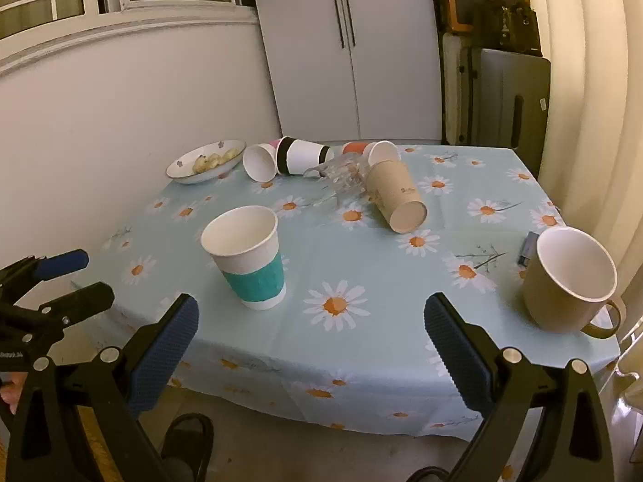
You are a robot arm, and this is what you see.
Edge to edge, the white cup @ (260, 276) spans 0.060 m.
The span of the white cup @ (260, 276) along its longest direction is 0.103 m.
Looking through the camera, the tan paper cup @ (393, 191) is about 0.333 m away.
Measured from the camera, the white cup @ (260, 276) is 0.253 m away.
